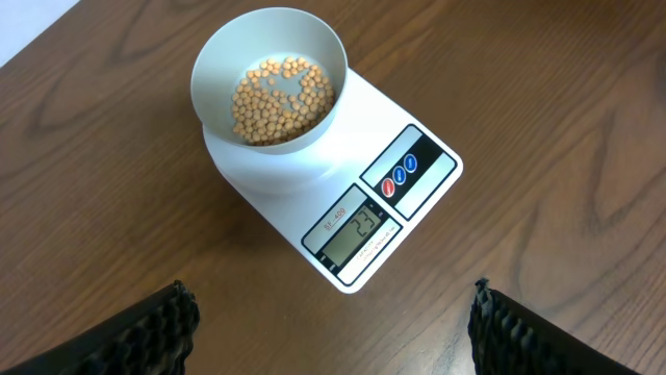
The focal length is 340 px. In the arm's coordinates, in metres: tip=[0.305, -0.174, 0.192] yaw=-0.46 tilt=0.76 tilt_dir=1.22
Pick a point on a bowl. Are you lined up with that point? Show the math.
Bowl: pixel (274, 32)
Spot straight below the gripper: (358, 296)
Gap right in the image ≈ -0.066 m
Gap up in the image ≈ 0.208 m
Image right, in the arm's axes = (cos(yaw), sin(yaw)) = (cos(-0.46), sin(-0.46)) = (0.896, -0.444)
Image up, in the arm's axes = (-sin(yaw), cos(yaw)) = (0.444, 0.896)
Move = gap right × image right + gap up × image up = -0.066 × (0.896, -0.444) + 0.208 × (0.444, 0.896) = (0.033, 0.216) m
New position = tip + move = (0.305, -0.174) + (0.033, 0.216) = (0.338, 0.042) m
Distance to move = √(0.033² + 0.216²) = 0.219 m
Lined up (within 0.02 m)? 0.219 ≥ 0.02, so no
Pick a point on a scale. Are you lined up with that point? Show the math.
Scale: pixel (346, 193)
Spot straight below the gripper: (358, 296)
Gap right in the image ≈ -0.010 m
Gap up in the image ≈ 0.083 m
Image right, in the arm's axes = (cos(yaw), sin(yaw)) = (cos(-0.46), sin(-0.46)) = (0.896, -0.444)
Image up, in the arm's axes = (-sin(yaw), cos(yaw)) = (0.444, 0.896)
Move = gap right × image right + gap up × image up = -0.010 × (0.896, -0.444) + 0.083 × (0.444, 0.896) = (0.028, 0.079) m
New position = tip + move = (0.305, -0.174) + (0.028, 0.079) = (0.333, -0.095) m
Distance to move = √(0.028² + 0.079²) = 0.084 m
Lined up (within 0.02 m)? 0.084 ≥ 0.02, so no
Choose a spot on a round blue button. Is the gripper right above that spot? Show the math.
Round blue button: pixel (399, 172)
Spot straight below the gripper: (358, 296)
Gap right in the image ≈ 0.036 m
Gap up in the image ≈ 0.101 m
Image right, in the arm's axes = (cos(yaw), sin(yaw)) = (cos(-0.46), sin(-0.46)) = (0.896, -0.444)
Image up, in the arm's axes = (-sin(yaw), cos(yaw)) = (0.444, 0.896)
Move = gap right × image right + gap up × image up = 0.036 × (0.896, -0.444) + 0.101 × (0.444, 0.896) = (0.077, 0.075) m
New position = tip + move = (0.305, -0.174) + (0.077, 0.075) = (0.382, -0.099) m
Distance to move = √(0.077² + 0.075²) = 0.107 m
Lined up (within 0.02 m)? 0.107 ≥ 0.02, so no
